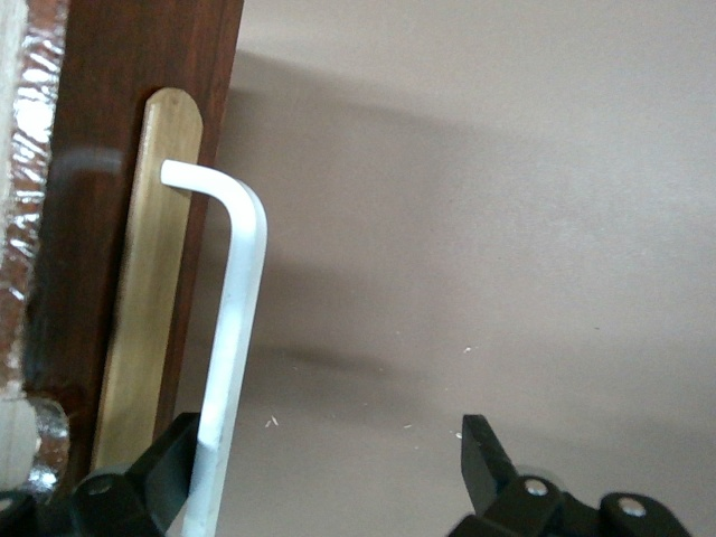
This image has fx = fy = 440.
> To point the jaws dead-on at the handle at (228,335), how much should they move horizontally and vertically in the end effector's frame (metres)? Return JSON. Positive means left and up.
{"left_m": 0.028, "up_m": 0.047}
